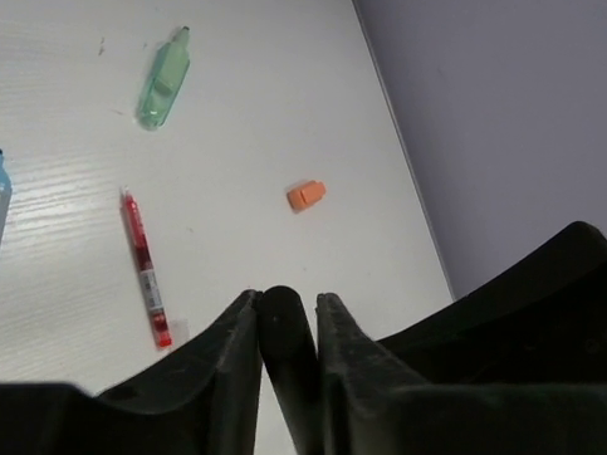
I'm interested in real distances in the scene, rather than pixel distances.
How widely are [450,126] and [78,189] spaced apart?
0.575m

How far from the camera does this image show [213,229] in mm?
425

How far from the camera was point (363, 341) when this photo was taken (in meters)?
0.100

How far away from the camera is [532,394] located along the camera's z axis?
0.033 meters

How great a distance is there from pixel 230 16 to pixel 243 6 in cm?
2.9

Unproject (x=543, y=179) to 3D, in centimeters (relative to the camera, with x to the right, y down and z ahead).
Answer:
(33.8, -6.8, 68.8)

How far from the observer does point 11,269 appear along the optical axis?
298mm

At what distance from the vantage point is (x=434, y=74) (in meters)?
0.754

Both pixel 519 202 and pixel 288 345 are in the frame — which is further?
pixel 519 202

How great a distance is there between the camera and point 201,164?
0.434 metres

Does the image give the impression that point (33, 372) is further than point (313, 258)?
No

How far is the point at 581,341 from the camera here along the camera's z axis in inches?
6.48

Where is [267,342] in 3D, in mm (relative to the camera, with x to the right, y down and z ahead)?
(-9, 28, 117)

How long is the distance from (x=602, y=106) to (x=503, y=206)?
18.2 centimetres

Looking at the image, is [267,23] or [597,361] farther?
[267,23]

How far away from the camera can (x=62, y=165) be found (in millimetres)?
339

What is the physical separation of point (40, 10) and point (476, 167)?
0.595 m

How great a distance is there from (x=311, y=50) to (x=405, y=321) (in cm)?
35.8

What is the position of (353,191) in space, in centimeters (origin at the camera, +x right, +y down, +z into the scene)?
(6.2, -4.4, 60.8)

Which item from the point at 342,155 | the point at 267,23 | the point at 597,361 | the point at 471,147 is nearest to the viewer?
the point at 597,361

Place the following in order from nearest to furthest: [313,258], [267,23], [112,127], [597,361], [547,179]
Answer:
1. [597,361]
2. [112,127]
3. [313,258]
4. [267,23]
5. [547,179]

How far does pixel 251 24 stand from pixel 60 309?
14.50 inches

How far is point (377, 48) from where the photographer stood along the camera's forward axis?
31.17 inches
